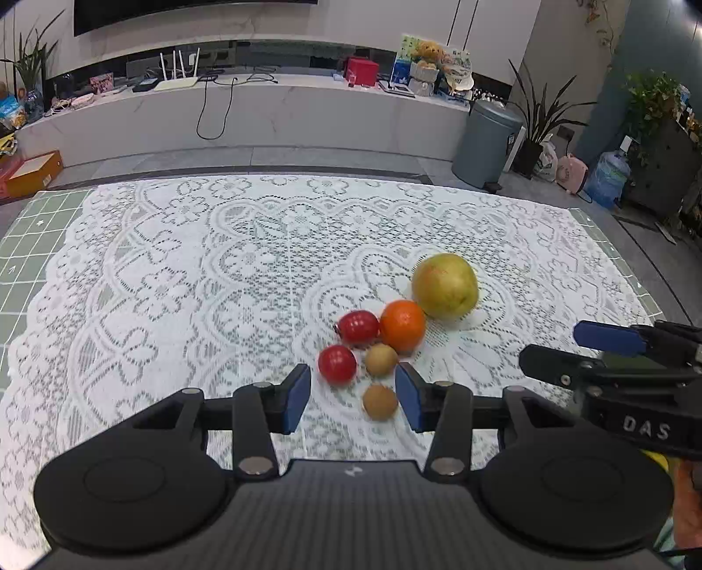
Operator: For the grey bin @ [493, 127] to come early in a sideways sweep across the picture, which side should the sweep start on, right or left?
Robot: right
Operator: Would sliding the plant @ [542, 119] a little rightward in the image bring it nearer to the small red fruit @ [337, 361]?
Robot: no
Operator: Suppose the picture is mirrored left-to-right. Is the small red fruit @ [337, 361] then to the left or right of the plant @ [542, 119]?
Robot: right
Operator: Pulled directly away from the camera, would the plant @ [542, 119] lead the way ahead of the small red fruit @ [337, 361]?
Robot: yes
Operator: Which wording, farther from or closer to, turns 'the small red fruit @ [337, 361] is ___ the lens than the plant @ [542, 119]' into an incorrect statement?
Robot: farther from
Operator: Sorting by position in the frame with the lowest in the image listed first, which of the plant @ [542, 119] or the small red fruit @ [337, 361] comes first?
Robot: the small red fruit
